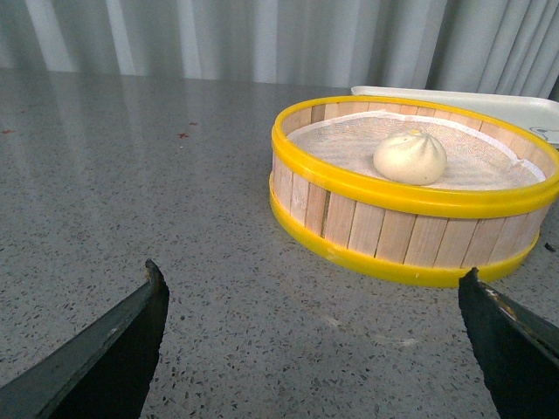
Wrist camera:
Should you shift left or right to be lined up with the basket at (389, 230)?

right

Still short of the basket after the jaws advance 17 centimeters straight ahead? (Y/N)

N

